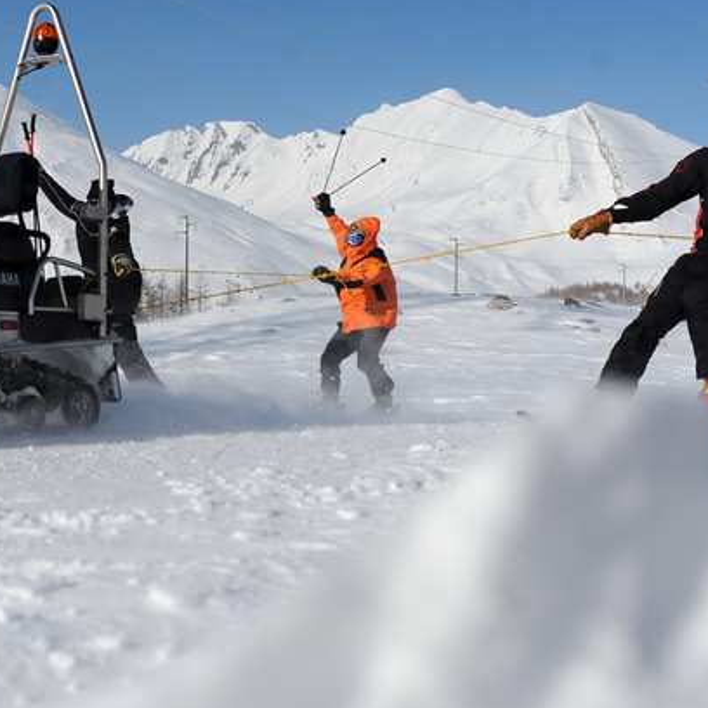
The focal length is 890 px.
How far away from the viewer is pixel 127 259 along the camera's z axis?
234 inches

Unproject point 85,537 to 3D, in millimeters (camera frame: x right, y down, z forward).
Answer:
(-622, 423, 2061)

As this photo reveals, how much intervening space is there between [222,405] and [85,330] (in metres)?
1.37

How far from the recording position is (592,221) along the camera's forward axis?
16.1 feet

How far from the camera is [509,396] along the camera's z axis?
6.88 meters

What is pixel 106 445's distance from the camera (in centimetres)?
389

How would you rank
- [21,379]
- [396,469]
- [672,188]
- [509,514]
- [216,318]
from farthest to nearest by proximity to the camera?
1. [216,318]
2. [672,188]
3. [21,379]
4. [396,469]
5. [509,514]

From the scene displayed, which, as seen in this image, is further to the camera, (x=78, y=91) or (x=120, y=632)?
(x=78, y=91)

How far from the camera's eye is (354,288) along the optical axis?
6.69 m

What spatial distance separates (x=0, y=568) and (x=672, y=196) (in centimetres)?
438

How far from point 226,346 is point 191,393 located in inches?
194

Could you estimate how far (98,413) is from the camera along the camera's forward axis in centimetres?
459

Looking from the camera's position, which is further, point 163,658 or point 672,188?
point 672,188

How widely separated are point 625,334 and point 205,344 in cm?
746

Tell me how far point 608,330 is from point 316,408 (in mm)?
10501

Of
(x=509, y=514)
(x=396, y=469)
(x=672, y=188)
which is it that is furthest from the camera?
(x=672, y=188)

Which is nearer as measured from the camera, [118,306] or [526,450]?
[526,450]

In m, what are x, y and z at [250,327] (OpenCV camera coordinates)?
(-1.57, -0.41, 13.41)

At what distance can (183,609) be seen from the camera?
1.53 metres

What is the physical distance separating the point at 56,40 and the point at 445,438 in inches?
115

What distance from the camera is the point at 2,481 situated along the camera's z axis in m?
2.84

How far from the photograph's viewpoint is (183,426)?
473 cm

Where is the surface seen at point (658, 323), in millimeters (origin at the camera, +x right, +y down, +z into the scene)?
(1704, -172, 4989)
